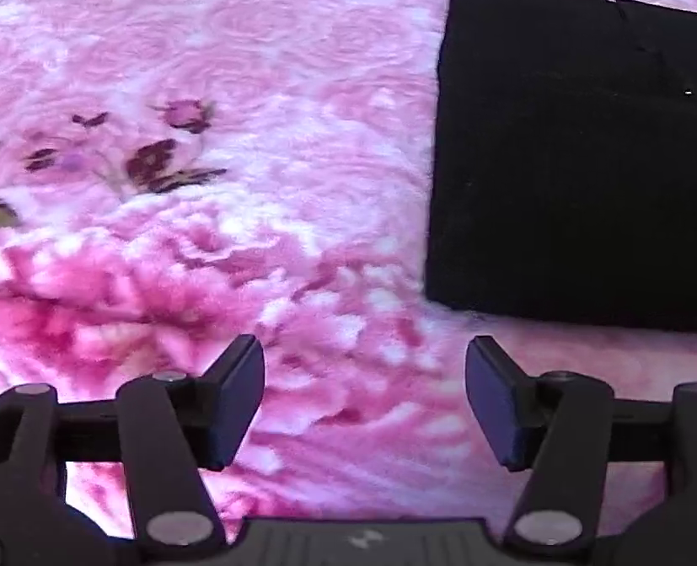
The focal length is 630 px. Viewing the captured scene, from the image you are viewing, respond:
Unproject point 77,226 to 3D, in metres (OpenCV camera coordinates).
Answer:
(-0.153, -0.028, 0.331)

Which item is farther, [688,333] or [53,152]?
[53,152]

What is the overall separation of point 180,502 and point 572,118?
0.390 metres

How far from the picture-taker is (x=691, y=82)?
454mm

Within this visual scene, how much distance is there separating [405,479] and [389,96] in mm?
288

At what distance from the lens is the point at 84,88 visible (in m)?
0.439

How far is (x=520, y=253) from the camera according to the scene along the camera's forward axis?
0.312 m

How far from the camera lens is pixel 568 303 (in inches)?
11.68

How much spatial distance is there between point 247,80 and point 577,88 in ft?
0.811

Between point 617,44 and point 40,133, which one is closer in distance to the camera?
point 40,133

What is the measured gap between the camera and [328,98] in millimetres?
441

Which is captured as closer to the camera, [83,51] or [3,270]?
[3,270]

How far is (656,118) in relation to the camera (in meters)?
0.393

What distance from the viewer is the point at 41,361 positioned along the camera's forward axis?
289mm

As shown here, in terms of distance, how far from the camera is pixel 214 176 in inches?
14.49

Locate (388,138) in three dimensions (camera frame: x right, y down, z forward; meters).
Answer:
(0.026, -0.096, 0.410)

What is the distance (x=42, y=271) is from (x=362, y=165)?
7.98 inches

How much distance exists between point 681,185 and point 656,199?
0.086 ft

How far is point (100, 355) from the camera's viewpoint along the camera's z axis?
28.6 centimetres

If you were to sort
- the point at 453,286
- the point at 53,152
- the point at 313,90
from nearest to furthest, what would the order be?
the point at 453,286 → the point at 53,152 → the point at 313,90

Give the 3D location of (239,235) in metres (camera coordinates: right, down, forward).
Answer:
(-0.059, -0.025, 0.336)

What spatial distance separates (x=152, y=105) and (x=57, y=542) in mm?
412

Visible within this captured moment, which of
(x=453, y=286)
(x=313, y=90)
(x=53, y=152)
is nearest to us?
(x=453, y=286)
